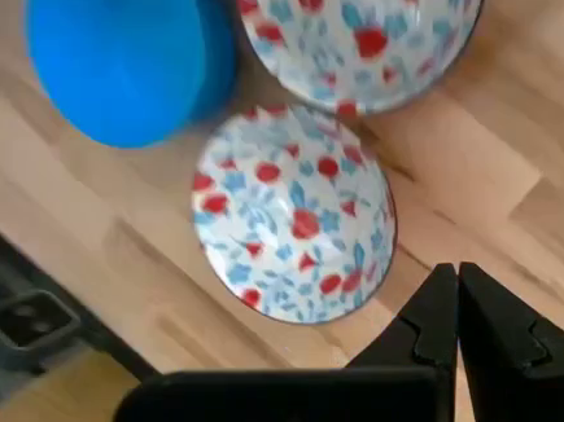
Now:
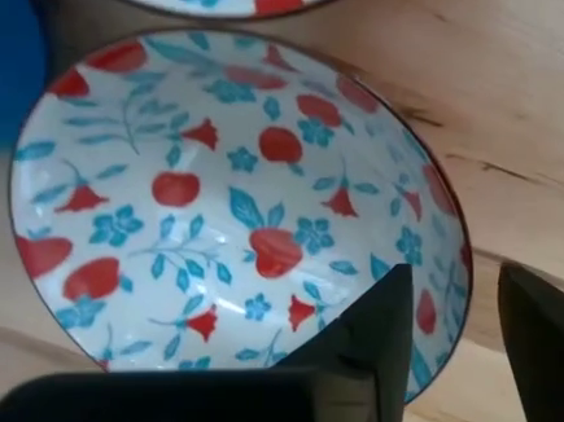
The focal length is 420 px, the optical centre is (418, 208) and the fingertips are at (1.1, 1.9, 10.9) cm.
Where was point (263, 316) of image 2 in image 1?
[286, 258]
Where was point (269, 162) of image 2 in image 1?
[319, 174]
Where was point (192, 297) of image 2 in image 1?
[253, 232]
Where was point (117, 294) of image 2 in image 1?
[221, 215]
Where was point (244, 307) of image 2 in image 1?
[277, 249]
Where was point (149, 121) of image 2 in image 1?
[272, 137]
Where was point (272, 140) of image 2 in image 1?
[325, 163]
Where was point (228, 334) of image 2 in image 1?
[265, 259]
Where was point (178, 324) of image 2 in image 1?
[241, 243]
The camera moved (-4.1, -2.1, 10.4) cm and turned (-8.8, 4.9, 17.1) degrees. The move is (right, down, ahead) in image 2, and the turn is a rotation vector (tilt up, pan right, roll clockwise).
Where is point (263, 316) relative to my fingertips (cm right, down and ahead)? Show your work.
In image 1: (286, 258)
Lens distortion: small
Without the rotation = (286, 258) rotated by (8.8, -4.9, -17.1) degrees = (259, 237)
Disparity in y = 237 - 316 = -79 px
Pixels from centre = 237 - 208 = 29 px
Depth = (focal length * move down - pixels from centre * move ahead) / disparity = (420 * (-2.1) - 29 * 10.4) / (-79) = (-882 - 301.6) / (-79) = -1183.6 / (-79) = 15.0 cm
Right of the camera = (x - centre x) * depth / focal length = (263 - 418) * 15.0 / 420 = -5.5 cm
Down from the camera = (y - centre y) * depth / focal length = (316 - 208) * 15.0 / 420 = 3.9 cm
From the fingertips = (right, down, depth) - fingertips = (-5.5, 3.9, 15.0) - (1.1, 1.9, 10.9) = (-6.6, 2.0, 4.1) cm
Is that point where the fingertips would close? no
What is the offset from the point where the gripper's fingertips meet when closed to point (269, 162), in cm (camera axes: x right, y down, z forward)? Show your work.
In image 1: (319, 174)
Lens distortion: small, but the point shifts too little to triangulate reliably
Depth ~ 13.3 cm
Right of the camera = (x - centre x) * depth / focal length = (269 - 418) * 13.3 / 420 = -4.7 cm
Down from the camera = (y - centre y) * depth / focal length = (162 - 208) * 13.3 / 420 = -1.5 cm
From the fingertips = (right, down, depth) - fingertips = (-4.7, -1.5, 13.3) - (1.1, 1.9, 10.9) = (-5.8, -3.4, 2.4) cm
Is that point where the fingertips would close? no
